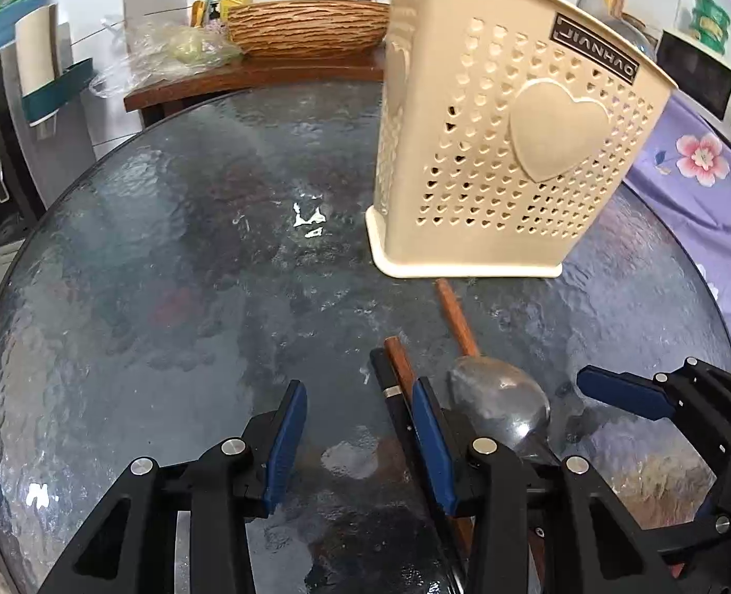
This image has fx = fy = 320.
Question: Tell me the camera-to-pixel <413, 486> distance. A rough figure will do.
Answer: 11 cm, roughly.

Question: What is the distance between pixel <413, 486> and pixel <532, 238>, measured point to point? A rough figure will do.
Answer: 14 cm or so.

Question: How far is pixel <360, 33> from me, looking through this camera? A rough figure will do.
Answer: It's 49 cm away.

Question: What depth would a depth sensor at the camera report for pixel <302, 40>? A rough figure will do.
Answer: Approximately 47 cm.

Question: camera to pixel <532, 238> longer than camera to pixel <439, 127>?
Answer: Yes

